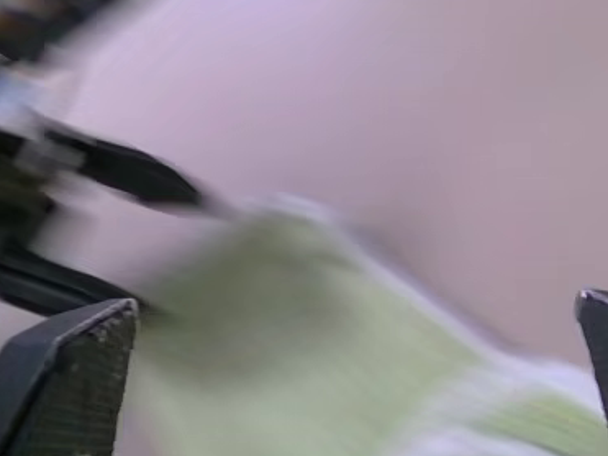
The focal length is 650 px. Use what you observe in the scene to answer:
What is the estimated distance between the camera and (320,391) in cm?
24.3

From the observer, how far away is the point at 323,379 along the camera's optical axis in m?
0.246

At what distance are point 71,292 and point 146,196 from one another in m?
0.057

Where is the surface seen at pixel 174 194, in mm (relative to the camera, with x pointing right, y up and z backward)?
(-56, 14, -282)

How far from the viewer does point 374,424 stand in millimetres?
222

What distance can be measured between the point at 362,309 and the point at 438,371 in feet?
0.154

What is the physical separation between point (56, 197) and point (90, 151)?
0.086 ft

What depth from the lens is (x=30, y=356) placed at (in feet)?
0.232

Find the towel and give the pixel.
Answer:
(340, 451)

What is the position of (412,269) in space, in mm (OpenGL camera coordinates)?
(45, -18, -270)

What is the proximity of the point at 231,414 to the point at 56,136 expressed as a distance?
13.6 centimetres

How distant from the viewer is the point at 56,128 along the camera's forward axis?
27.3 cm

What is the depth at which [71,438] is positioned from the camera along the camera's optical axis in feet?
0.236

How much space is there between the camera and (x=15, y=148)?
25.1 cm

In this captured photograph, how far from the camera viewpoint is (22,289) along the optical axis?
25.1cm
